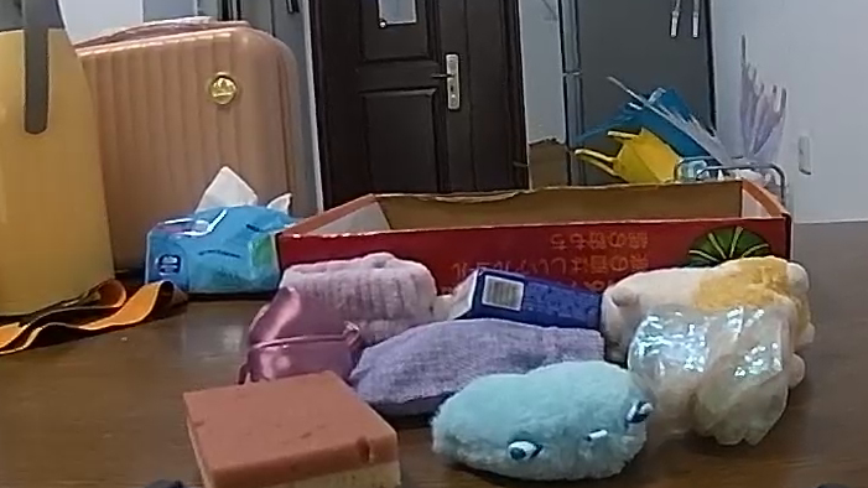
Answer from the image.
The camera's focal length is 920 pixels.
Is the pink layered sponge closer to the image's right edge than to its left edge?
No
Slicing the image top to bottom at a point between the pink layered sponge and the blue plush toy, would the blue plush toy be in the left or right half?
Right
